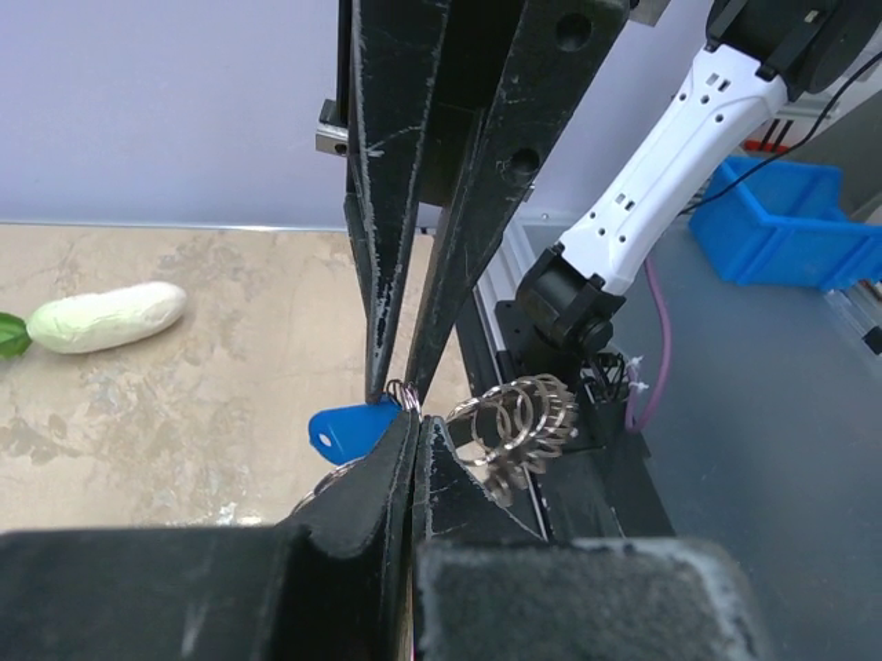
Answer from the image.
Does the white vegetable have a width larger than 3.8 cm? Return a boolean. -> true
Find the distance between the white vegetable and the camera. Use centimetres. Roughly is fine. Tell me briefly. -> Relative to the camera, the white vegetable sits at a depth of 48 cm.
